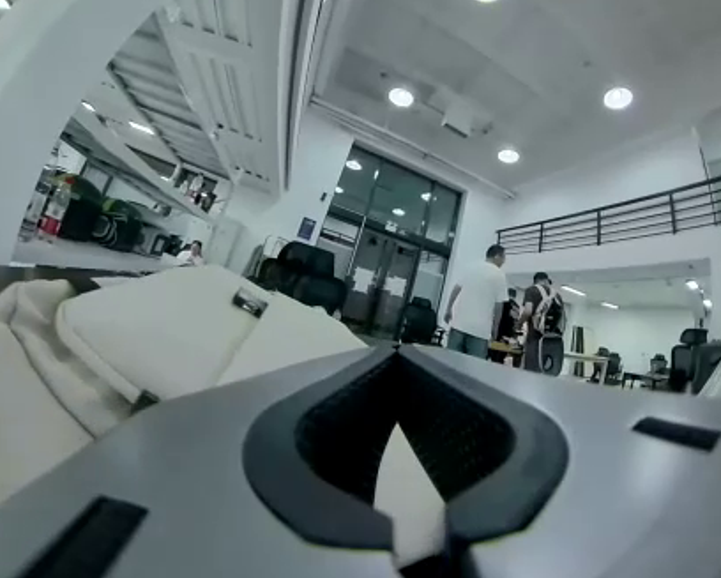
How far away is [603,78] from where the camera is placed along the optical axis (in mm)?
2682

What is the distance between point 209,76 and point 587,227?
271.50 inches

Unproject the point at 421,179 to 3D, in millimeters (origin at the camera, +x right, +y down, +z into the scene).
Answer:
(1623, -2906, 6569)

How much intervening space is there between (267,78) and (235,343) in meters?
2.436

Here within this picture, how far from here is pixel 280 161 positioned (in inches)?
140.30

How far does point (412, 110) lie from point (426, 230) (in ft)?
10.136

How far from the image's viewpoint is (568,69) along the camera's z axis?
9.581 ft

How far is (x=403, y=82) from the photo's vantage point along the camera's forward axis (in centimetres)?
474.7

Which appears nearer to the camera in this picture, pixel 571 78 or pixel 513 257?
pixel 571 78

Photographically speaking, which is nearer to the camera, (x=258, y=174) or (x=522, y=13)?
(x=522, y=13)

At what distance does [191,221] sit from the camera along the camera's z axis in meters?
4.868

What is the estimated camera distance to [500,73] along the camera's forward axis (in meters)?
3.665

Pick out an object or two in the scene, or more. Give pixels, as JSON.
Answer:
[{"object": "backpack", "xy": [163, 342]}]

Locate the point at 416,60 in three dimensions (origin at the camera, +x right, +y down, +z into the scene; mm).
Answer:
(1076, -4665, 4114)

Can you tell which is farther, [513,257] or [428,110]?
[513,257]

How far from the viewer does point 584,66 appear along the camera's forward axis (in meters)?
2.689

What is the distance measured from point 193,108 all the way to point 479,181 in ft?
22.907

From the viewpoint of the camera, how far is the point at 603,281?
14.311 feet
